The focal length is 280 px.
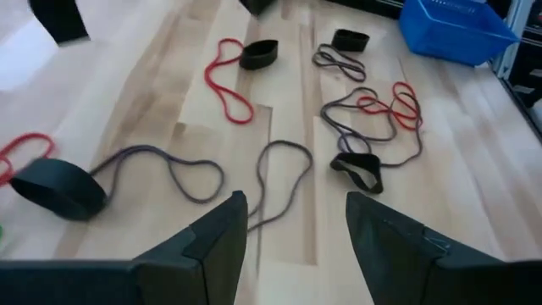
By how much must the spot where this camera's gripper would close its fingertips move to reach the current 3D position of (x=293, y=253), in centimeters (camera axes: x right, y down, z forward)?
(0.5, 5.4, 9.3)

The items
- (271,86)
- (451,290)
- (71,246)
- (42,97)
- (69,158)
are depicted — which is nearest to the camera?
(451,290)

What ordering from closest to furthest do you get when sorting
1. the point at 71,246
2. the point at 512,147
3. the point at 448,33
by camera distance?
the point at 71,246
the point at 512,147
the point at 448,33

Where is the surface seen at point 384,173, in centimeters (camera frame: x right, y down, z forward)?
(10.9, 1.8, 26.8)

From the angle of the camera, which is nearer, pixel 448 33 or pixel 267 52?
pixel 267 52

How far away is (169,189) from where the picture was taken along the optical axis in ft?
0.691

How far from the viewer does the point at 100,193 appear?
0.596ft

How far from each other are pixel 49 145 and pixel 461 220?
1.172ft

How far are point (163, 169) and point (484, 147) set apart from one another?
14.10 inches

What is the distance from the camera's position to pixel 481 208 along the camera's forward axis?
10.57 inches

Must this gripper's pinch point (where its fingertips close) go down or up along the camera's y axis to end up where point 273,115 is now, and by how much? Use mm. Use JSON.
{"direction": "up", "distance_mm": 59}

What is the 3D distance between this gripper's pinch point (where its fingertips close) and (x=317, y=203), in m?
0.127

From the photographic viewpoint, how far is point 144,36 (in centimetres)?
30.5

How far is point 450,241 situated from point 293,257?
14.8 centimetres

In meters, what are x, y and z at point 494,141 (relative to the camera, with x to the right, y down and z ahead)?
(0.274, -0.017, 0.337)

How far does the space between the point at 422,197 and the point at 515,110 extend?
0.866ft

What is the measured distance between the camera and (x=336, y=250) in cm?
21.2

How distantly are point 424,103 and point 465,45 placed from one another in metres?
0.143

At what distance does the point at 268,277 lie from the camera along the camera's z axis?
0.190 metres

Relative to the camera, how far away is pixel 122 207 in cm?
19.4

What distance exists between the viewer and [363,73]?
35.7cm

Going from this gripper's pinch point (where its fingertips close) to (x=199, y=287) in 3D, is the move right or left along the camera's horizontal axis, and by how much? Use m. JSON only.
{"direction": "left", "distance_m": 0.026}

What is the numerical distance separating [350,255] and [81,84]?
27.7 cm

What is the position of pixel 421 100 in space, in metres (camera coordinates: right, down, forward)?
(0.191, -0.071, 0.352)

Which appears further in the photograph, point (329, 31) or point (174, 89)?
point (329, 31)

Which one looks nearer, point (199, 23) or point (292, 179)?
point (292, 179)

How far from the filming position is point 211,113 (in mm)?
262
